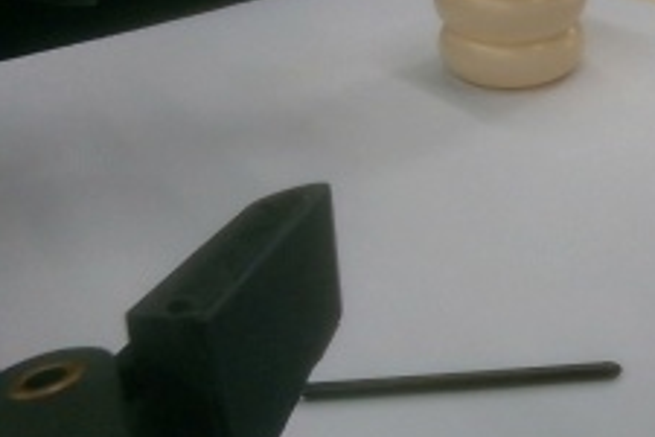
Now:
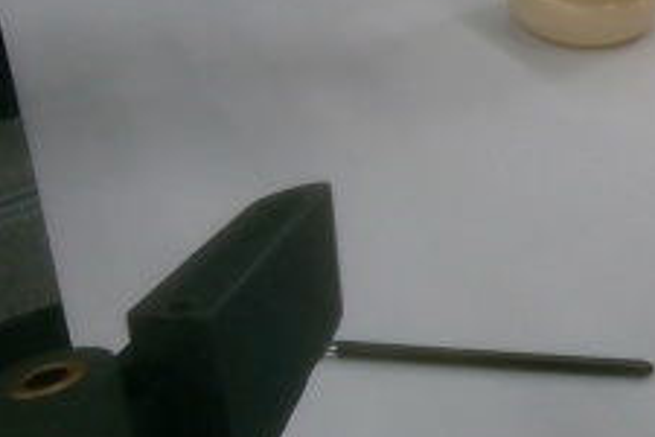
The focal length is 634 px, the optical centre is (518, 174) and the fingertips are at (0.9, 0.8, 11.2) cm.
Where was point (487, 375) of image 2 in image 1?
[460, 397]
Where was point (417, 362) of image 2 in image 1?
[391, 394]
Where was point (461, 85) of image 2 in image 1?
[403, 134]
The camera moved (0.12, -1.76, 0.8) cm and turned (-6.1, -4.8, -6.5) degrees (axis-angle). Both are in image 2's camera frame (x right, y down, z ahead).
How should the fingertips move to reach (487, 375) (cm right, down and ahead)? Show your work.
In image 1: (460, 397)
Lens distortion: small
Corrected for the turn = (460, 397) rotated by (6.1, 4.8, 6.5) degrees = (494, 318)
Disparity in y = 318 - 375 = -57 px
Pixels from centre = 318 - 174 = 144 px
Depth = (focal length × move down - pixels from centre × move ahead) / disparity = (634 × (-1.76) - 144 × 0.8) / (-57) = (-1115.84 - 115.2) / (-57) = -1231.04 / (-57) = 21.6 cm
Right of the camera = (x - centre x) × depth / focal length = (487 - 518) × 21.6 / 634 = -1.1 cm
Down from the camera = (y - centre y) × depth / focal length = (375 - 174) × 21.6 / 634 = 6.8 cm
Offset = (right, down, depth) - fingertips = (-1.1, 6.8, 21.6) - (0.9, 0.8, 11.2) = (-2.0, 6.0, 10.4) cm
Between the fingers? no
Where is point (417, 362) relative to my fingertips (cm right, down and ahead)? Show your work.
In image 1: (391, 394)
Lens distortion: small
Corrected for the turn = (391, 394) rotated by (6.1, 4.8, 6.5) degrees = (429, 306)
Disparity in y = 306 - 362 = -56 px
Pixels from centre = 306 - 174 = 132 px
Depth = (focal length × move down - pixels from centre × move ahead) / disparity = (634 × (-1.76) - 132 × 0.8) / (-56) = (-1115.84 - 105.6) / (-56) = -1221.44 / (-56) = 21.8 cm
Right of the camera = (x - centre x) × depth / focal length = (417 - 518) × 21.8 / 634 = -3.5 cm
Down from the camera = (y - centre y) × depth / focal length = (362 - 174) × 21.8 / 634 = 6.5 cm
Offset = (right, down, depth) - fingertips = (-3.5, 6.5, 21.8) - (0.9, 0.8, 11.2) = (-4.4, 5.7, 10.6) cm
Between the fingers? no
